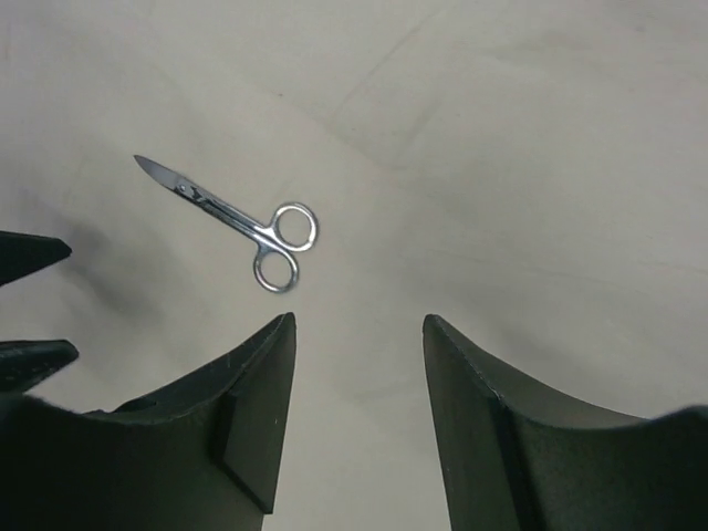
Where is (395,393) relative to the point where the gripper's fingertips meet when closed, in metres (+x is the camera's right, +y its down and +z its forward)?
(0.019, 0.048, 0.089)

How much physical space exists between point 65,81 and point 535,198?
310 mm

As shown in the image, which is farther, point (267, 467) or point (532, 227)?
point (532, 227)

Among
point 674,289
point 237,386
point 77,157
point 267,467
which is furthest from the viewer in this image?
point 77,157

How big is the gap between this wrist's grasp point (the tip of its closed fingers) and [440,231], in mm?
89

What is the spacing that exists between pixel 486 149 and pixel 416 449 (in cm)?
16.2

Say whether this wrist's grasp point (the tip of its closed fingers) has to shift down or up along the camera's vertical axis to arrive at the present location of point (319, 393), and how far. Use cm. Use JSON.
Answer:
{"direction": "down", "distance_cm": 5.3}

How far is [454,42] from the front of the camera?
0.673 ft

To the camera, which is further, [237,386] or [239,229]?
[239,229]

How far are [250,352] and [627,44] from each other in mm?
197

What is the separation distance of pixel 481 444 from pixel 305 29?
226mm

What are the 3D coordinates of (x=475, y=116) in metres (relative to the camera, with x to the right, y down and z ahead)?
(0.053, -0.074, 0.206)

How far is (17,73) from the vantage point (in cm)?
30.5

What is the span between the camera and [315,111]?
0.23 metres

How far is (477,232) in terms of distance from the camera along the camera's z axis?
0.698ft

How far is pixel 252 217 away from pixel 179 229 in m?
0.06

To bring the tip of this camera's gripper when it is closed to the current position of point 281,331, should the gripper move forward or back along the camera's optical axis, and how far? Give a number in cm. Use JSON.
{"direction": "back", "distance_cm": 2.7}

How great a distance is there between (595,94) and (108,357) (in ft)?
1.11

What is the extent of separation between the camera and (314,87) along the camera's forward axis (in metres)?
0.23

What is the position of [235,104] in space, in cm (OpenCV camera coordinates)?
(-7.4, -9.7, 24.9)

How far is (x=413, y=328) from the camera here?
0.23 metres

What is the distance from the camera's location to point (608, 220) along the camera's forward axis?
0.19 meters

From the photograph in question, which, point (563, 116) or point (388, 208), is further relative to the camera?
point (388, 208)

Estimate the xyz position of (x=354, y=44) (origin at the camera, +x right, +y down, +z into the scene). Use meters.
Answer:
(-0.004, -0.117, 0.221)

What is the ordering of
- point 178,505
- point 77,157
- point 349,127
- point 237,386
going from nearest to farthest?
point 178,505 < point 237,386 < point 349,127 < point 77,157

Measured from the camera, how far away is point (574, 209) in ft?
0.65

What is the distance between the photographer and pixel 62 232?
30.9 centimetres
